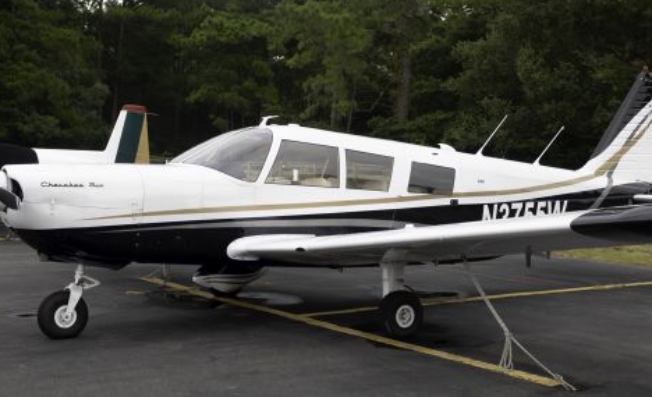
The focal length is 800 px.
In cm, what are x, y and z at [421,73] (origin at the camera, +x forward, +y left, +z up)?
(4756, -566, 743)

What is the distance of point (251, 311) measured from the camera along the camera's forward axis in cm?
916

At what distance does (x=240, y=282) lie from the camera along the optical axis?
9511 millimetres

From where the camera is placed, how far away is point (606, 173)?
11.3 meters

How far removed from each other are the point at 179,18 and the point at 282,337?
58.3m

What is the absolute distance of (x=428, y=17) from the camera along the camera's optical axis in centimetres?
4518

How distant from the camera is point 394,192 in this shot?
8.91 meters

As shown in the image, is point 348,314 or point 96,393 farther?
point 348,314

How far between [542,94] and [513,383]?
3183 cm

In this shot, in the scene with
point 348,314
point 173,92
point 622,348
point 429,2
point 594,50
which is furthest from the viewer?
point 173,92

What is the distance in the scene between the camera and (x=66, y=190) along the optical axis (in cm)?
735

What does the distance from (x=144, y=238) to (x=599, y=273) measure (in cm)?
805

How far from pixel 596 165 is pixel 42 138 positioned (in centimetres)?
4470

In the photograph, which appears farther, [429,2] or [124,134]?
[429,2]

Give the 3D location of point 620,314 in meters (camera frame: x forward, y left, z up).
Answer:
(9.16, -3.41, -1.34)

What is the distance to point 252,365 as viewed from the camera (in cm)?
664

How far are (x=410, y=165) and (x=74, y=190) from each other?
3618mm

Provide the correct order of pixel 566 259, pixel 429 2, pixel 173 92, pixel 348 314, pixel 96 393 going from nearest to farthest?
pixel 96 393
pixel 348 314
pixel 566 259
pixel 429 2
pixel 173 92

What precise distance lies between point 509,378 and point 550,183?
4.53 meters

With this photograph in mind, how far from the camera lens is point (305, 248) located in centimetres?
755

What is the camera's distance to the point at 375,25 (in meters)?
46.2

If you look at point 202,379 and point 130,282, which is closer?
point 202,379

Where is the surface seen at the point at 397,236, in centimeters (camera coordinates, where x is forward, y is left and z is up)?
(714, -64, -34)
